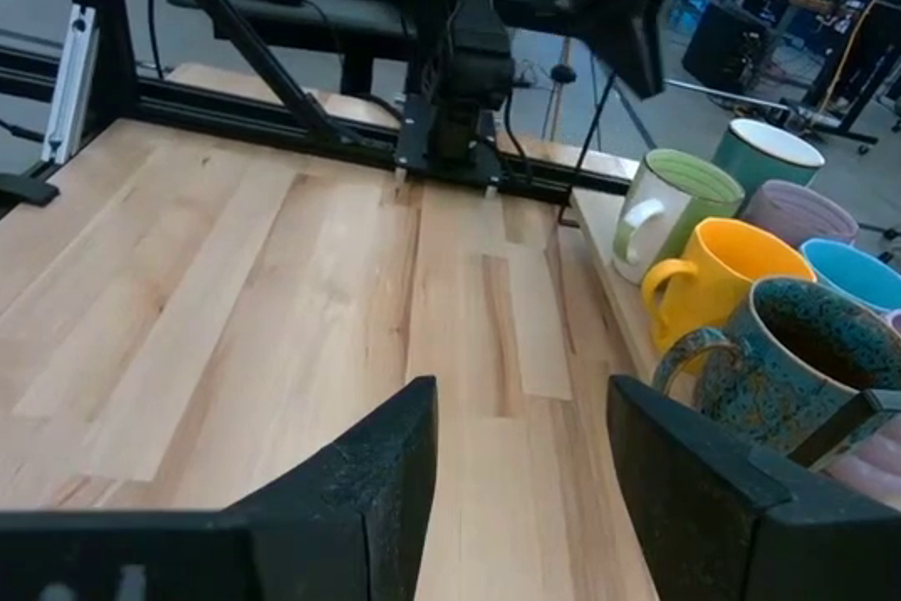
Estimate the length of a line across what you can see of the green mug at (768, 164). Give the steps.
Actual size ≈ 8.7 cm
Edges: (722, 141), (808, 184)
Size in the image = sqrt((808 - 722)^2 + (184 - 141)^2) = 96 px
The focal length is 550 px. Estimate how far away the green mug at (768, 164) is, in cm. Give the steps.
Distance from the camera = focal length * actual size / size in the image = 550 * 8.7 / 96 = 49.8 cm
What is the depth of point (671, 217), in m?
0.436
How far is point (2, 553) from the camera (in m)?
0.035
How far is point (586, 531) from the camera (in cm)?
35.4
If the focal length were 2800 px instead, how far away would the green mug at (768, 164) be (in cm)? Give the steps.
Distance from the camera = focal length * actual size / size in the image = 2800 * 8.7 / 96 = 253.7 cm
